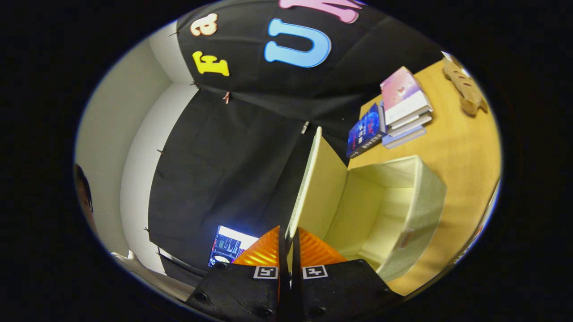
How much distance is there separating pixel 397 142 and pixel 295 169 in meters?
0.76

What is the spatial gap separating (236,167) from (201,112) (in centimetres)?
68.7

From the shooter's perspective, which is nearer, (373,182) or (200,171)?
(373,182)

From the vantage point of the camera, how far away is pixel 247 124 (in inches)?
41.65

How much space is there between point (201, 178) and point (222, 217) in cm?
36.3

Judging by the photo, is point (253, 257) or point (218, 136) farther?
point (218, 136)

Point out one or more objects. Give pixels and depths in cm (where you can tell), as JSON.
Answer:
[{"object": "yellow wooden tabletop", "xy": [465, 147]}, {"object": "lit screen", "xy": [228, 246], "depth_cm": 74.4}, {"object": "pale cream fabric-covered storage box", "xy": [394, 214], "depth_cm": 28.9}]

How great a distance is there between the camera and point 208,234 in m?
0.88

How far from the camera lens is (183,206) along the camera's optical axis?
882 millimetres

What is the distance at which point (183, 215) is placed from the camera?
868 mm

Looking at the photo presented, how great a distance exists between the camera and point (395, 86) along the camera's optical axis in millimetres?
312

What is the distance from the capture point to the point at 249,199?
0.96m

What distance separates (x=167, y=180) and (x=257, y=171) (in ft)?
2.65

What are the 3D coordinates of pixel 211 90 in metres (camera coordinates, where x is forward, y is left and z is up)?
(1.038, 0.740, 0.811)

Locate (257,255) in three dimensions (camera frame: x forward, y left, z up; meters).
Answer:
(0.081, 0.023, -0.070)

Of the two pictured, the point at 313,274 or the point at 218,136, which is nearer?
the point at 313,274

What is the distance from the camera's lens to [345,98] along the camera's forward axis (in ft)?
2.59

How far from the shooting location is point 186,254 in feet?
2.59
